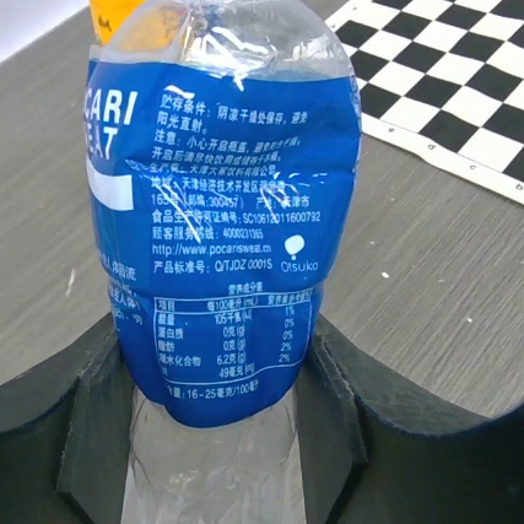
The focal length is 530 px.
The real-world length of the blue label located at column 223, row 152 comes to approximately 67 millimeters.
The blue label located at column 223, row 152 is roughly 48 millimeters across.
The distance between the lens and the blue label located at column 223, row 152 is 93 millimeters.
